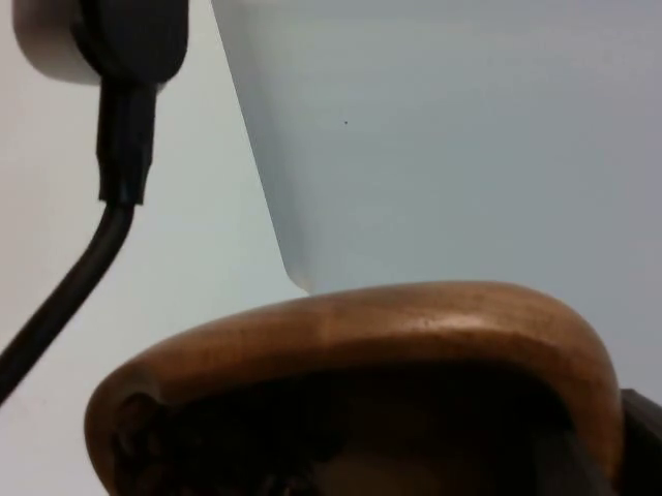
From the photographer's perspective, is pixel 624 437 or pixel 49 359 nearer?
pixel 624 437

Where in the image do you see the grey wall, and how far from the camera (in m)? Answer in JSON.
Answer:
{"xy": [467, 135], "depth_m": 0.455}

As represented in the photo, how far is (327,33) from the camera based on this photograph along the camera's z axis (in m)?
0.466

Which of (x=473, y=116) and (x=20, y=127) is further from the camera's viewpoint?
(x=473, y=116)

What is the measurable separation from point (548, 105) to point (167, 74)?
349mm

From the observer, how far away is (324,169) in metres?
0.534

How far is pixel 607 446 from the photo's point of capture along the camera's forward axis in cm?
10.3

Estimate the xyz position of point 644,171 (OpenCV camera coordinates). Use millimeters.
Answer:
(203, -61, 410)

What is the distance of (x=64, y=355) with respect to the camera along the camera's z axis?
382mm

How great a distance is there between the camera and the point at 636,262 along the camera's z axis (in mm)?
446

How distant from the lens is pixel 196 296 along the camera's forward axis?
48.3 centimetres

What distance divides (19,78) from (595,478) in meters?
0.353

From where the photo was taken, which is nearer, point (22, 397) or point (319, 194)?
point (22, 397)

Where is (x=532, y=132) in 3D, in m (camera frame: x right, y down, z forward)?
(0.137, -0.091, 0.431)

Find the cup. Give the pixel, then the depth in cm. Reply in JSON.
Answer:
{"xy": [362, 336], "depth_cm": 10.9}

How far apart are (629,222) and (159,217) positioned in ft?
1.060

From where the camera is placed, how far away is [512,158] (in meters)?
0.447

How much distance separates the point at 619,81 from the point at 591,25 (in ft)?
0.125

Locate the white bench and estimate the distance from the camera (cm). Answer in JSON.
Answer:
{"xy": [197, 259], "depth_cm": 48.0}

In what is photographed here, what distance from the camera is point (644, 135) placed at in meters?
0.399
